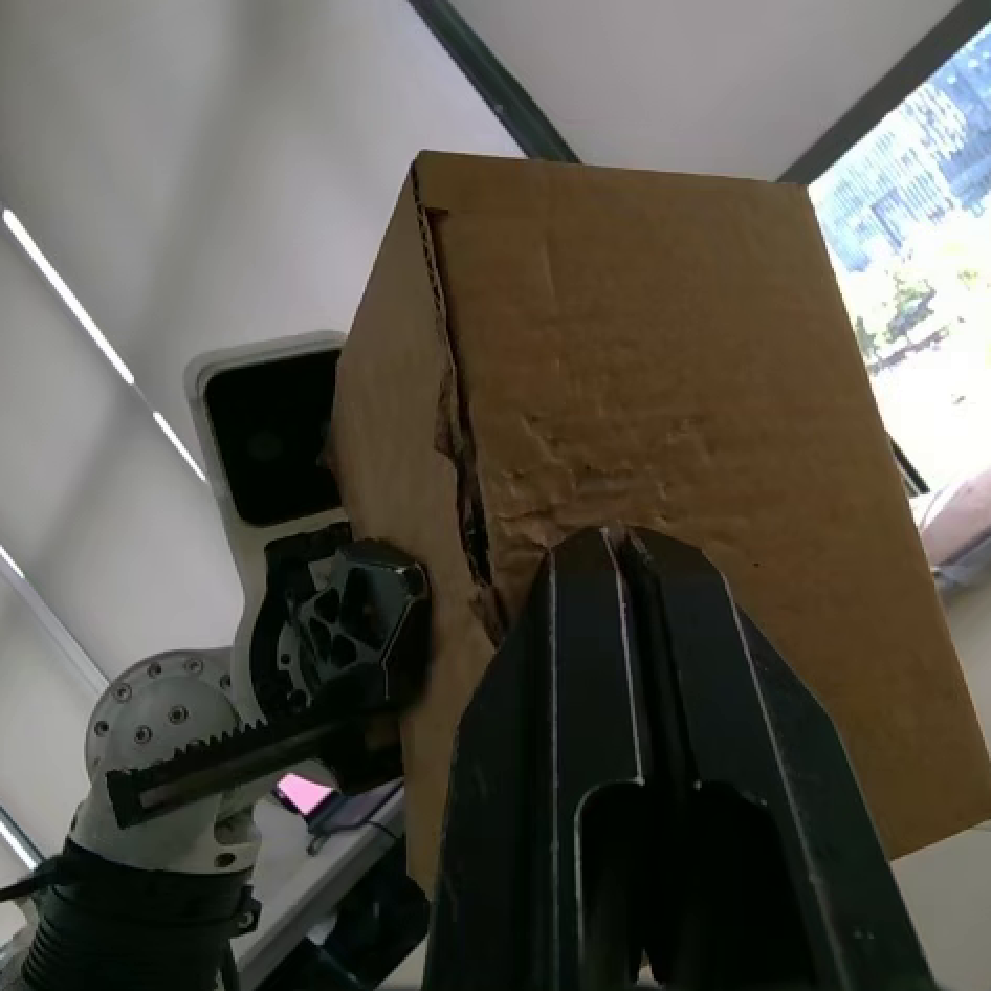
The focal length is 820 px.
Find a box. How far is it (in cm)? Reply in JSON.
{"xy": [587, 346], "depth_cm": 11.2}
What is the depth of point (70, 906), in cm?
23.7
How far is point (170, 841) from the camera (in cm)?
24.0
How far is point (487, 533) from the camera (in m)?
0.104
